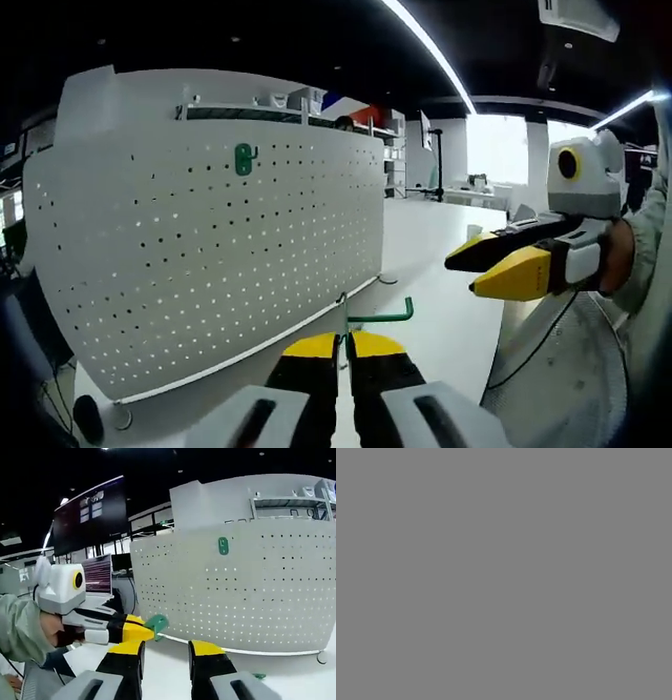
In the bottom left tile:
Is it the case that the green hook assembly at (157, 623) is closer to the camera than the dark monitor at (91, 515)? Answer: Yes.
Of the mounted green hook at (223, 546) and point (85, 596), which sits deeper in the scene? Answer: mounted green hook at (223, 546)
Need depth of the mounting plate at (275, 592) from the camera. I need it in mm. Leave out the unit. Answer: 266
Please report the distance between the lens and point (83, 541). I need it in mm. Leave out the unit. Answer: 667
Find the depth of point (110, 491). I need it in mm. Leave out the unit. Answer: 596
